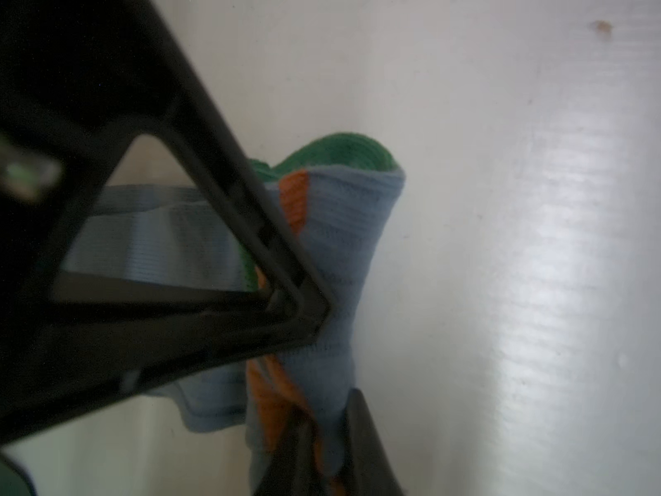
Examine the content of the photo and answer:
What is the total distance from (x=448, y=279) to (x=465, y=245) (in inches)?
0.48

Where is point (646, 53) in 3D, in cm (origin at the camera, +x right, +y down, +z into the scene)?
(8.7, -5.0, 7.6)

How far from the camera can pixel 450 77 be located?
0.092 m

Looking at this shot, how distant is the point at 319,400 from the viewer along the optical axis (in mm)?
77

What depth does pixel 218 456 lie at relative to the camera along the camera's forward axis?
5.17 inches

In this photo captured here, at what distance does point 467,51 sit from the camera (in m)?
0.090

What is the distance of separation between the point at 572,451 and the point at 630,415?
1.9cm

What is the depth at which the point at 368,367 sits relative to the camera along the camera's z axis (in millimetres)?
105

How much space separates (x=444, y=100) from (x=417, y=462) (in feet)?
0.391

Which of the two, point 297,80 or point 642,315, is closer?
point 642,315

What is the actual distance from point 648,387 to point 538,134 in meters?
0.074

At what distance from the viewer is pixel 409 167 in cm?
9.7

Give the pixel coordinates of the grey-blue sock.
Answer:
(342, 240)

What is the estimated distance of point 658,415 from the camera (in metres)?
0.077

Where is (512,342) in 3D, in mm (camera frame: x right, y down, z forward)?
(59, 28, 89)

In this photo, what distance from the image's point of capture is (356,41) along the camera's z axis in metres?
0.102

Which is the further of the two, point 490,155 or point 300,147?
point 300,147
